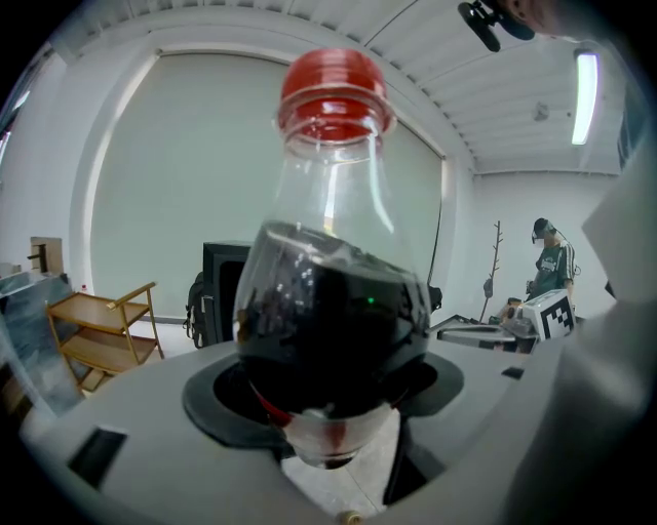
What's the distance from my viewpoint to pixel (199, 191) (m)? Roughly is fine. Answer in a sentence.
The range from the camera to pixel (199, 191) is 0.7 m.
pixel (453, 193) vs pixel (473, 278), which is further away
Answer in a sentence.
When pixel (453, 193) and pixel (473, 278) are compared by camera distance, the farther is pixel (473, 278).
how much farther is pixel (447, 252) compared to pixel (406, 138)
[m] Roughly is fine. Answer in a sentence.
The extra depth of pixel (447, 252) over pixel (406, 138) is 0.4 m.
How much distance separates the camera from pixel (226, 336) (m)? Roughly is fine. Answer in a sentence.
In this image, the depth of pixel (226, 336) is roughly 0.3 m.
